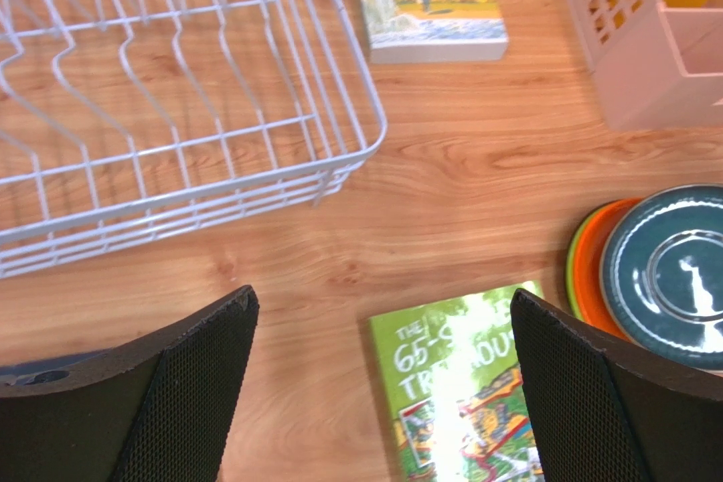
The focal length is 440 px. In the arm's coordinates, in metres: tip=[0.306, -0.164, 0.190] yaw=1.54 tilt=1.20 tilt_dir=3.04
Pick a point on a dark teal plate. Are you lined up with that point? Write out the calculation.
Dark teal plate: at (702, 235)
Going straight down, the gripper lands at: (338, 346)
Offset right in the image ≈ 0.273 m
Offset up in the image ≈ 0.086 m
Image right, in the arm's axes = (cos(yaw), sin(yaw)) = (cos(1.54), sin(1.54)) = (0.031, 1.000)
Image up, in the arm's axes = (-sin(yaw), cos(yaw)) = (-1.000, 0.031)
Move = offset right × image right + offset up × image up = 0.273 × (0.031, 1.000) + 0.086 × (-1.000, 0.031) = (-0.078, 0.276) m
New position = tip + move = (0.306, -0.164) + (-0.078, 0.276) = (0.228, 0.112) m
Distance to move = √((-0.078)² + 0.276²) = 0.287 m
Lined up (within 0.02 m)? 0.287 ≥ 0.02, so no
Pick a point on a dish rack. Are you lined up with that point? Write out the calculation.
Dish rack: at (163, 118)
Going straight down, the gripper lands at: (338, 346)
Offset right in the image ≈ -0.144 m
Offset up in the image ≈ 0.169 m
Image right, in the arm's axes = (cos(yaw), sin(yaw)) = (cos(1.54), sin(1.54)) = (0.031, 1.000)
Image up, in the arm's axes = (-sin(yaw), cos(yaw)) = (-1.000, 0.031)
Move = offset right × image right + offset up × image up = -0.144 × (0.031, 1.000) + 0.169 × (-1.000, 0.031) = (-0.173, -0.139) m
New position = tip + move = (0.306, -0.164) + (-0.173, -0.139) = (0.133, -0.303) m
Distance to move = √((-0.173)² + (-0.139)²) = 0.222 m
Lined up (within 0.02 m)? 0.222 ≥ 0.02, so no
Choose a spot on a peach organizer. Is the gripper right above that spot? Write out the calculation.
Peach organizer: at (699, 61)
Going straight down, the gripper lands at: (338, 346)
Offset right in the image ≈ 0.321 m
Offset up in the image ≈ 0.264 m
Image right, in the arm's axes = (cos(yaw), sin(yaw)) = (cos(1.54), sin(1.54)) = (0.031, 1.000)
Image up, in the arm's axes = (-sin(yaw), cos(yaw)) = (-1.000, 0.031)
Move = offset right × image right + offset up × image up = 0.321 × (0.031, 1.000) + 0.264 × (-1.000, 0.031) = (-0.254, 0.329) m
New position = tip + move = (0.306, -0.164) + (-0.254, 0.329) = (0.052, 0.165) m
Distance to move = √((-0.254)² + 0.329²) = 0.416 m
Lined up (within 0.02 m)? 0.416 ≥ 0.02, so no
